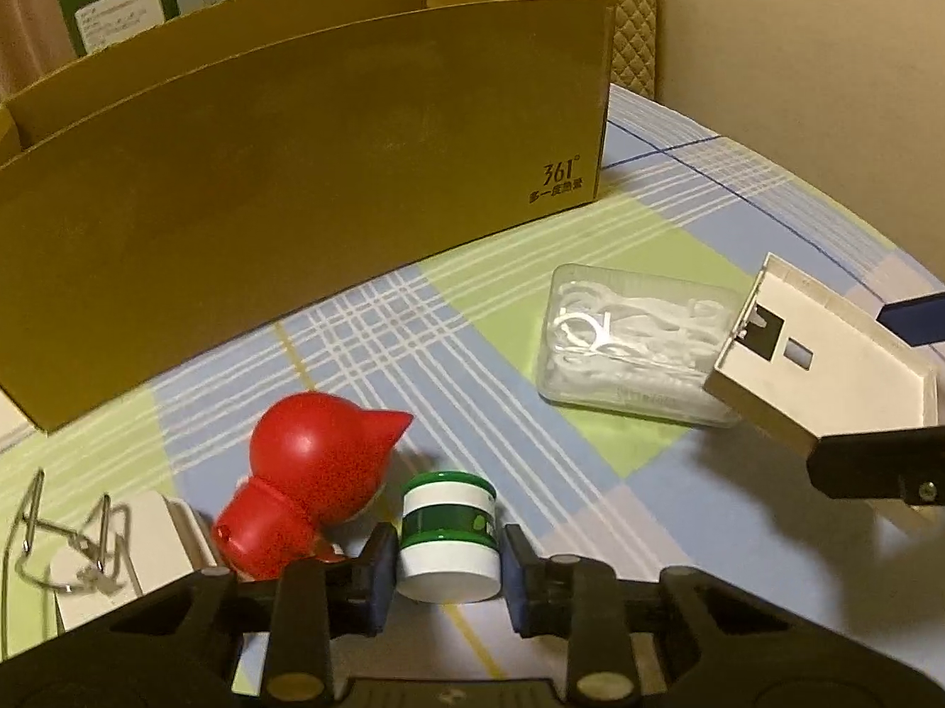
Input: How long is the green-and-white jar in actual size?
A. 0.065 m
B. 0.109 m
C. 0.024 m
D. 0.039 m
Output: D.
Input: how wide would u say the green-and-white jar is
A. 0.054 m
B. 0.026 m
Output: B.
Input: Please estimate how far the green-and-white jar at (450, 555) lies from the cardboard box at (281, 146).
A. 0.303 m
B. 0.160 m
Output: B.
